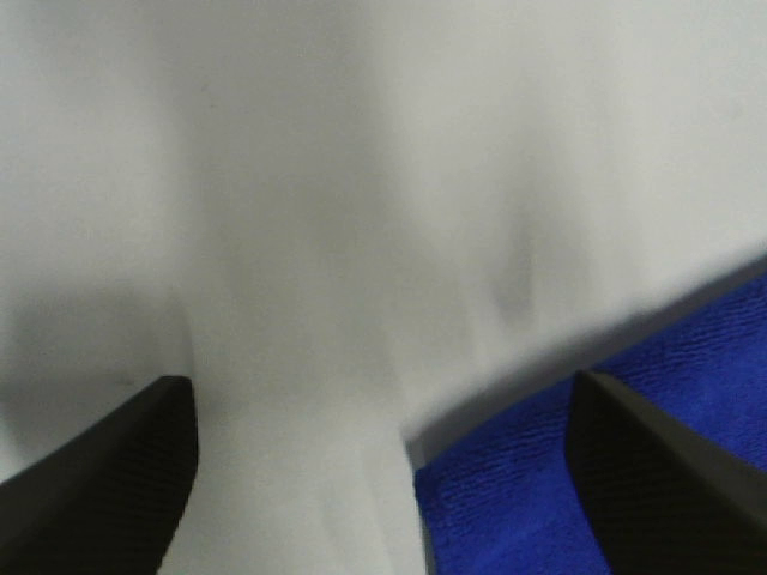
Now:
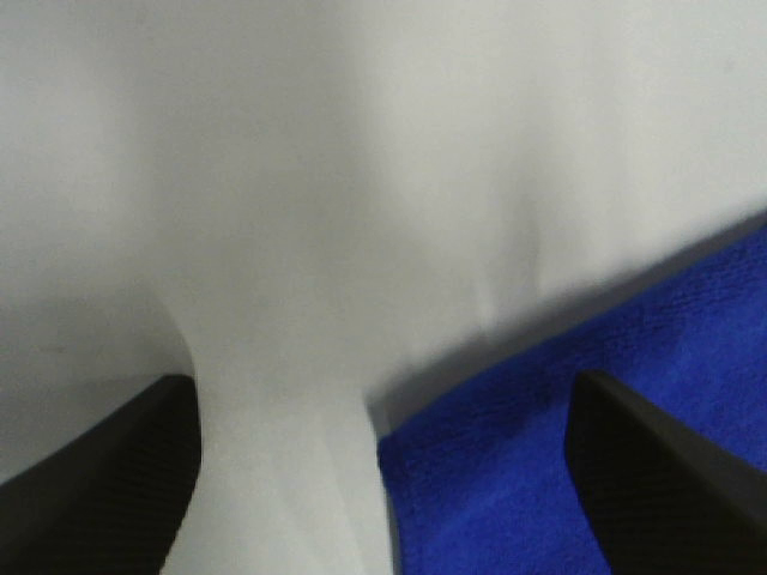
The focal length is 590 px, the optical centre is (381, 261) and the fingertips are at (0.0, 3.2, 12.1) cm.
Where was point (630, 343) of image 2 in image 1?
[653, 378]
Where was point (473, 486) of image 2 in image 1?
[506, 519]
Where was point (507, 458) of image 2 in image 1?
[538, 491]
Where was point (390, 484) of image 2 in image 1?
[426, 515]
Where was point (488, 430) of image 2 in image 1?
[518, 463]
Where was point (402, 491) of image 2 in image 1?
[437, 522]
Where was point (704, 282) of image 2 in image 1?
[722, 318]
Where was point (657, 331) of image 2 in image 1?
[678, 366]
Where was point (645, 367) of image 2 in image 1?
[669, 402]
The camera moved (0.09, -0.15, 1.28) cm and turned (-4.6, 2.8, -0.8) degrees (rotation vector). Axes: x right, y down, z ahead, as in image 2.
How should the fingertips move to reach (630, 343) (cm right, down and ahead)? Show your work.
Same point in image 1: (653, 378)
Lens distortion: small
With the camera's turn undone = (653, 378) rotated by (4.6, -2.8, 0.8) degrees = (614, 331)
Disparity in x = 614 - 630 = -16 px
Pixels from centre = 614 - 381 = 233 px
Depth = (focal length * move right - pixels from centre * move ahead) / disparity = (590 * 0.09 - 233 * 1.28) / (-16) = (53.1 - 298.24) / (-16) = -245.14 / (-16) = 15.3 cm
Right of the camera = (x - centre x) * depth / focal length = (630 - 381) * 15.3 / 590 = 6.5 cm
Down from the camera = (y - centre y) * depth / focal length = (343 - 261) * 15.3 / 590 = 2.1 cm
From the fingertips = (right, down, depth) - fingertips = (6.5, 2.1, 15.3) - (0.0, 3.2, 12.1) = (6.5, -1.1, 3.2) cm
Would the fingertips close on that exact spot? no
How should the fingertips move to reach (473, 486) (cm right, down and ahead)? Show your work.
Same point in image 1: (506, 519)
Lens distortion: small, but the shift is too small to rely on once the turn is undone
Estimated depth ≈ 14.3 cm
Right of the camera = (x - centre x) * depth / focal length = (473 - 381) * 14.3 / 590 = 2.2 cm
Down from the camera = (y - centre y) * depth / focal length = (486 - 261) * 14.3 / 590 = 5.5 cm
From the fingertips = (right, down, depth) - fingertips = (2.2, 5.5, 14.3) - (0.0, 3.2, 12.1) = (2.2, 2.3, 2.2) cm
Would the fingertips close on that exact spot? no
